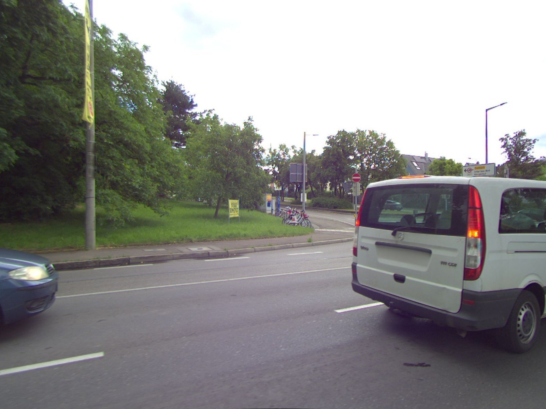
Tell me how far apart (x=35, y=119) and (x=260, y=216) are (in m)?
14.2

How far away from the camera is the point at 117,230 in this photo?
550 inches

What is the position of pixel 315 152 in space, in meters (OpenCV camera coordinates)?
(7.74, -9.21, 61.31)

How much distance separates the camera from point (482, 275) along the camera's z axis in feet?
10.4

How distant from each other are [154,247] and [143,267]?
116 inches

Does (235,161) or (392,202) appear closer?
(392,202)

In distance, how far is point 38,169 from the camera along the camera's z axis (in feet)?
59.1

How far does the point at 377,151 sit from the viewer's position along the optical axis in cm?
4924

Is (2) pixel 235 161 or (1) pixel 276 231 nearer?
(1) pixel 276 231

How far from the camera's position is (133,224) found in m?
16.9

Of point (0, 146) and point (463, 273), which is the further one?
point (0, 146)

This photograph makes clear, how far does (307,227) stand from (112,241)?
11.1 m

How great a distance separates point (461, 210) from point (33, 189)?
18533 mm

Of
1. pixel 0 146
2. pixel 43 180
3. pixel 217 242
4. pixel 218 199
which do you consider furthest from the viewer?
pixel 218 199

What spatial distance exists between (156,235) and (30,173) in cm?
752

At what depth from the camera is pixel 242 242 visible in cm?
1303

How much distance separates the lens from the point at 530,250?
3.65 meters

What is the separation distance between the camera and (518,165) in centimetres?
4892

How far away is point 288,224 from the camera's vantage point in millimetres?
20078

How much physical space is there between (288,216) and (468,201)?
17930 millimetres

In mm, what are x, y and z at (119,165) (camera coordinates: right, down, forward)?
(-6328, -1540, 14068)

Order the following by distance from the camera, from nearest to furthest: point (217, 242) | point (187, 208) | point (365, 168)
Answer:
1. point (217, 242)
2. point (187, 208)
3. point (365, 168)

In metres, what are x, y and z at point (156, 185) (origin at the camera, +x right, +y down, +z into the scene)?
(-5.78, -0.92, 16.77)
